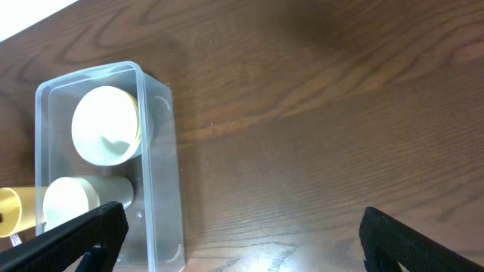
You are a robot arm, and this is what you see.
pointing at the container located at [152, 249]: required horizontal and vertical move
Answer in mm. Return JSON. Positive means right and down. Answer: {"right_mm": -106, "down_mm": 176}
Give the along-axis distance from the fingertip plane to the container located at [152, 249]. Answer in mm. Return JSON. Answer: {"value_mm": 137}
